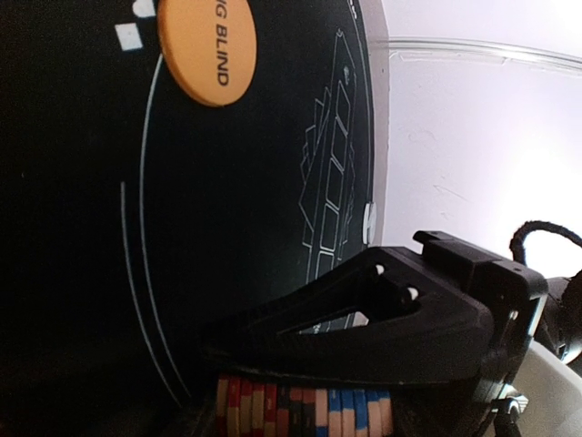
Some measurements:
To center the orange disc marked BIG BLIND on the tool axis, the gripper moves 29 mm left and 106 mm up.
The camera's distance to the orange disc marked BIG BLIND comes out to 76 mm.
